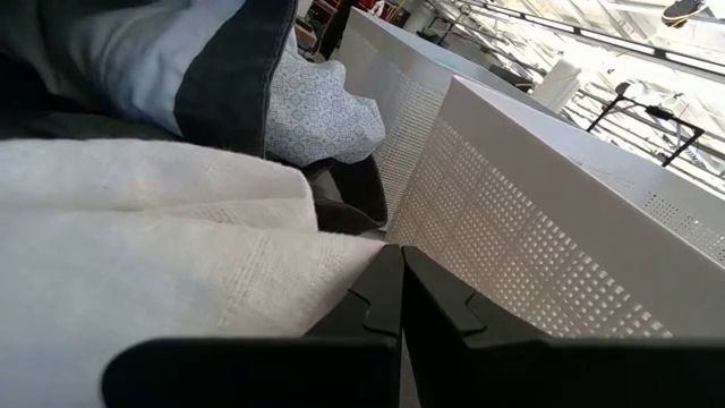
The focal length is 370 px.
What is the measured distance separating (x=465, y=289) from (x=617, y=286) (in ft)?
0.35

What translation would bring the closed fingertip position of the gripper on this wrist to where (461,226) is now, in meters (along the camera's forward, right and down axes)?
(0.118, 0.050, -0.006)

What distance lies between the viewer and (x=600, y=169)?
14.51 inches

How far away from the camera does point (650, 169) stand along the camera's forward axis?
381 mm

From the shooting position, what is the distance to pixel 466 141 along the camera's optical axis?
24.1 cm

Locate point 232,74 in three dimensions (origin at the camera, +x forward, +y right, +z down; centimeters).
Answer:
(18.8, -6.7, -6.7)

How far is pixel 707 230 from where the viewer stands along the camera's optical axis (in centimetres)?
35.3

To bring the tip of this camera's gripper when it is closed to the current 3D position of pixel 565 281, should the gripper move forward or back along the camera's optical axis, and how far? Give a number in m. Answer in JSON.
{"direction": "forward", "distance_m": 0.055}

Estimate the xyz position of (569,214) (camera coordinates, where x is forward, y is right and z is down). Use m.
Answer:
(0.169, 0.095, 0.004)

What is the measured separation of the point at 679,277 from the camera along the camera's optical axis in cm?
12.7

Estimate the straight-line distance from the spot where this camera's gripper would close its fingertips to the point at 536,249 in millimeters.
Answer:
103

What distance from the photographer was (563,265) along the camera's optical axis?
0.544 feet

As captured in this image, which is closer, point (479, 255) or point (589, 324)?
point (589, 324)

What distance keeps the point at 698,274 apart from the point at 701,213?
325 millimetres

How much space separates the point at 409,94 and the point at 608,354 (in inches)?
16.01

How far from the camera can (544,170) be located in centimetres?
18.5

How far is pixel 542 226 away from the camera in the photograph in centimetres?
18.0

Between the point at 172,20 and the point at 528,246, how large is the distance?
0.719 ft

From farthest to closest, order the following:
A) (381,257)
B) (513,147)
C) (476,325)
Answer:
(513,147)
(381,257)
(476,325)

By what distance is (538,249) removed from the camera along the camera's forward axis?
0.18 m

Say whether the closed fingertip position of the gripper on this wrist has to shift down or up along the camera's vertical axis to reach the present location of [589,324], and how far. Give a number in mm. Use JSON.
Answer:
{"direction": "down", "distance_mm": 31}

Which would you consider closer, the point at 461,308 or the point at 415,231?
the point at 461,308

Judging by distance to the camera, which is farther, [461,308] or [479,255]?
[479,255]

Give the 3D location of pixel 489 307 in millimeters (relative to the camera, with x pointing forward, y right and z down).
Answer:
(68, 23, 19)

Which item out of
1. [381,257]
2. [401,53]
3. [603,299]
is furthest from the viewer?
[401,53]

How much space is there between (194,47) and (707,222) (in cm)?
46.5

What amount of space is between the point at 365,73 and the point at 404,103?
0.14 meters
